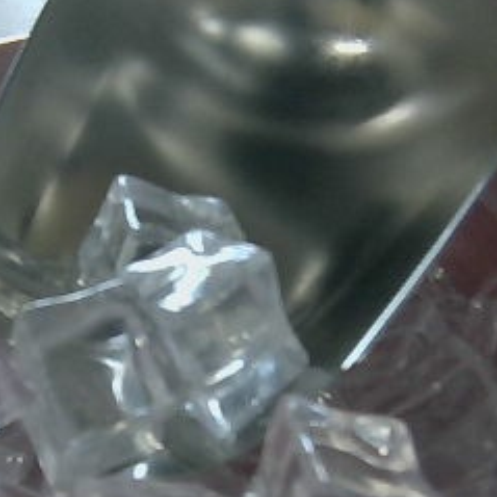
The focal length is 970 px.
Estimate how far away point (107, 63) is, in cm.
21.3
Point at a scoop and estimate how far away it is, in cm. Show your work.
Location: (315, 57)
Endpoints: (45, 10), (448, 234)
Span in the image = √((448 - 45)² + (234 - 10)²) = 461 px
Actual span ≈ 9.6 cm
Depth = focal length × actual span / span in the image = 970 × 9.6 / 461 = 20.2 cm
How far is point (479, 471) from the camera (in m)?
0.18
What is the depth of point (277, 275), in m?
0.20
